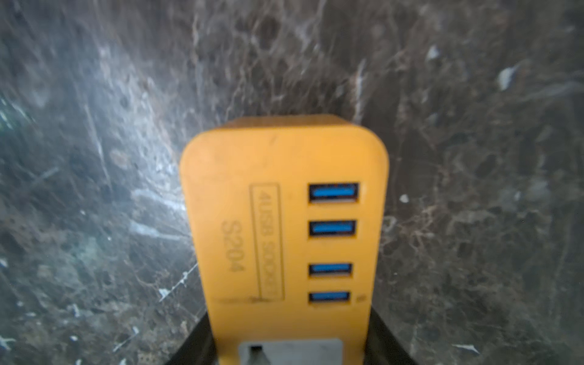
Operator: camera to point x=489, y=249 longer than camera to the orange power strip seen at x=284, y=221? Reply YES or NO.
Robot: YES
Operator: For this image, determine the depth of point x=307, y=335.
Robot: Approximately 6.3 centimeters.
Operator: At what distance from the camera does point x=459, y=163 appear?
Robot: It's roughly 8.9 centimeters from the lens.
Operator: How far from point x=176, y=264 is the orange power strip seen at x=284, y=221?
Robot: They're about 8.1 centimeters apart.
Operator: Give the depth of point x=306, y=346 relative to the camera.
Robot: It's 6.5 centimeters away.
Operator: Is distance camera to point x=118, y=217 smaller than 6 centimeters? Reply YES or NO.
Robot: NO
